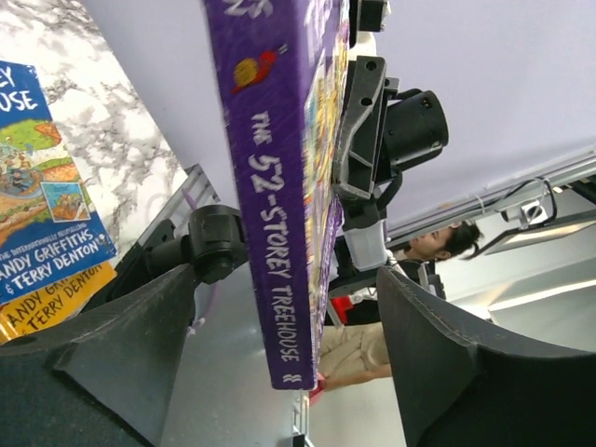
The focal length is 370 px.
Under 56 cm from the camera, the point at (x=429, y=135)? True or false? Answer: true
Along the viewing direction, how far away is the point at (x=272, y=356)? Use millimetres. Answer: That's 153 mm.
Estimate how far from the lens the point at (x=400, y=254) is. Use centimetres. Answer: Looks like 175.4 cm.
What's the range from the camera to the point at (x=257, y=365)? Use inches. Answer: 27.6 in from the camera.
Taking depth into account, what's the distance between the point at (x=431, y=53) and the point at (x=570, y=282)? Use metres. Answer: approx 2.979 m
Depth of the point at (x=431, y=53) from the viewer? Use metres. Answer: It's about 0.636 m away.
